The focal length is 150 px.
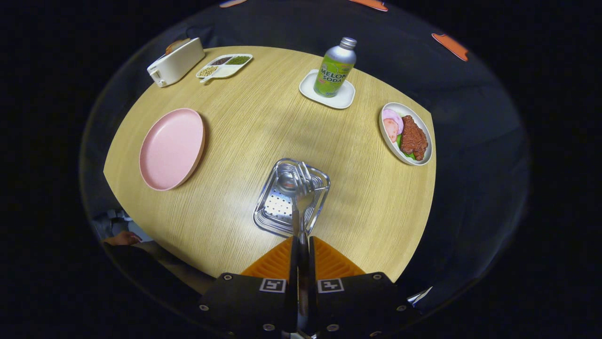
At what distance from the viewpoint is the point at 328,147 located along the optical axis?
30.2cm

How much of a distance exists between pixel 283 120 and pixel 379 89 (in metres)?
0.336

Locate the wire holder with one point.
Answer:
(270,213)

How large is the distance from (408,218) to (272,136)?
378 millimetres

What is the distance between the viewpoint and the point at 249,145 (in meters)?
0.283

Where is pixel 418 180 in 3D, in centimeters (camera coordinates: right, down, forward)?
(29.6, 1.3, 32.2)

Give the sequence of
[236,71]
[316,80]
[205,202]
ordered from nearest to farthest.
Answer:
[205,202] → [316,80] → [236,71]

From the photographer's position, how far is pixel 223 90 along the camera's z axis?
298mm

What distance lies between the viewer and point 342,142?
0.309 m

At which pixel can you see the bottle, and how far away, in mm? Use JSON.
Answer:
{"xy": [335, 68], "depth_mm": 217}

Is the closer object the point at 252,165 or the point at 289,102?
the point at 252,165

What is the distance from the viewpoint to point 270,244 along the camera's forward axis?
0.256 metres

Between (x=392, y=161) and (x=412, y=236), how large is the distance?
0.227 metres

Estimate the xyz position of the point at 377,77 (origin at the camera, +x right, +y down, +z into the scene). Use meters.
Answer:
(0.289, -0.444, 0.439)

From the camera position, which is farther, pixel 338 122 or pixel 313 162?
pixel 338 122

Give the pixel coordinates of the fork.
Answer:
(301, 188)

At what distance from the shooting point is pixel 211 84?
29.7 centimetres

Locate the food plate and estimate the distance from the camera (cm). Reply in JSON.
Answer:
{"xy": [406, 134], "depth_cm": 31.4}

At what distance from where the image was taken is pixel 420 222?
0.990 feet

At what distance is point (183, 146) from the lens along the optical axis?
0.829 ft

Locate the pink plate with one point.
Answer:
(171,148)

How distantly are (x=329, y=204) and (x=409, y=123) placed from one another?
12.70 inches
